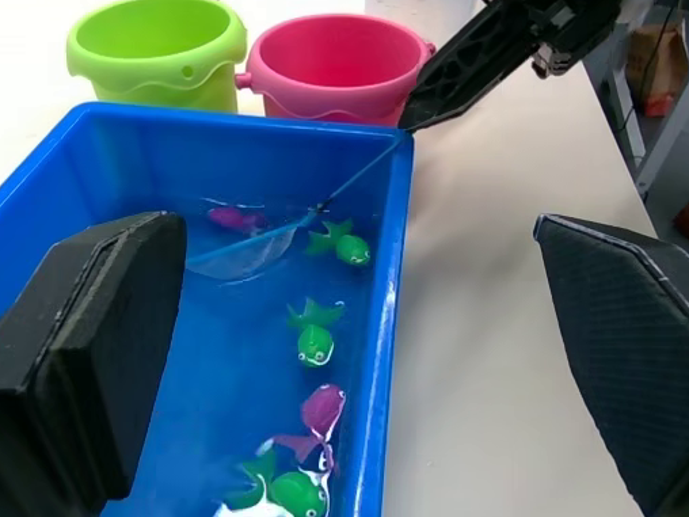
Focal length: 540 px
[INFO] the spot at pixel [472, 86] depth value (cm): 23.8
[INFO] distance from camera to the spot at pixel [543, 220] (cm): 10.1
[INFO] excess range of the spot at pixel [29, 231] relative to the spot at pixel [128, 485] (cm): 18.0
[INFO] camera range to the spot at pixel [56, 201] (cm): 26.7
